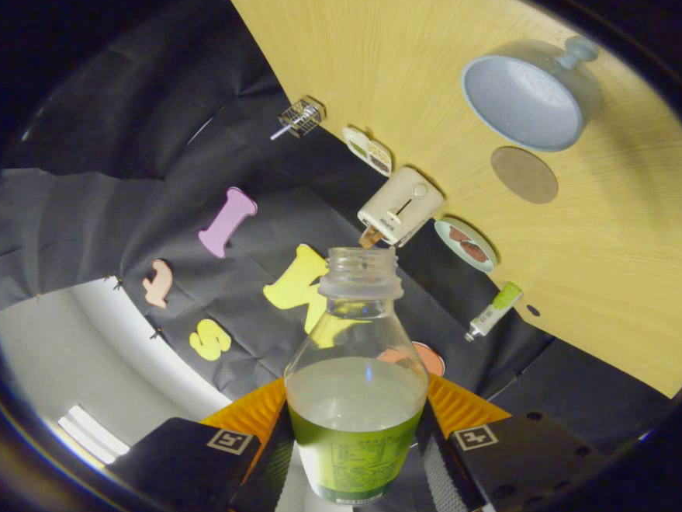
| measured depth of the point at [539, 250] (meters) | 0.39 |
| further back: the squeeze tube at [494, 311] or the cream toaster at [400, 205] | squeeze tube |
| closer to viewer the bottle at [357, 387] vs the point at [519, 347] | bottle at [357, 387] |
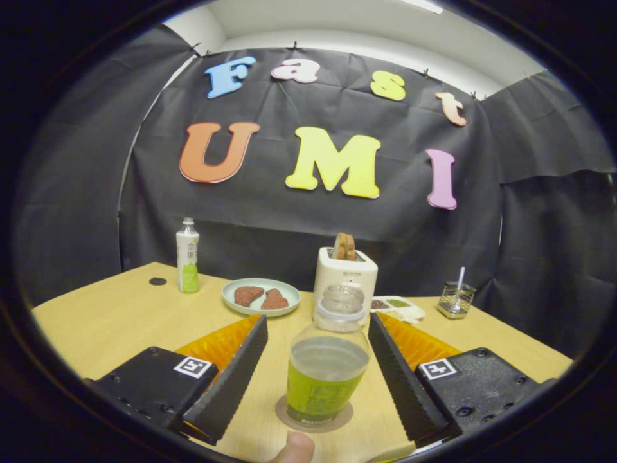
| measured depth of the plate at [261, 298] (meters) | 0.52 |
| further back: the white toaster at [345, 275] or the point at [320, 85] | point at [320, 85] |
